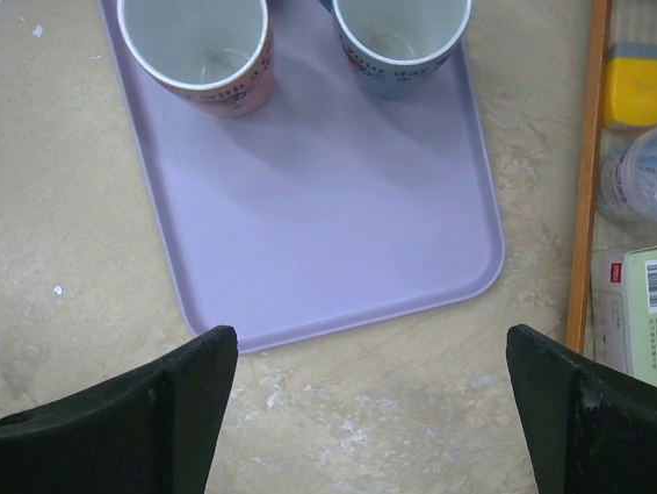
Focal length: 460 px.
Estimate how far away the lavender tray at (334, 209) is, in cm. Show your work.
Real size ~ 22.3 cm
Opposite edges: (147, 183), (475, 102)
Size in the image = sqrt((475 - 147)**2 + (183 - 102)**2) = 338 px
Distance from the camera = focal length * real size / size in the image = 460 * 22.3 / 338 = 30.3 cm
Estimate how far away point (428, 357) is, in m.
0.328
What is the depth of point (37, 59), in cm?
28.7
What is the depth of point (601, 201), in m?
0.316
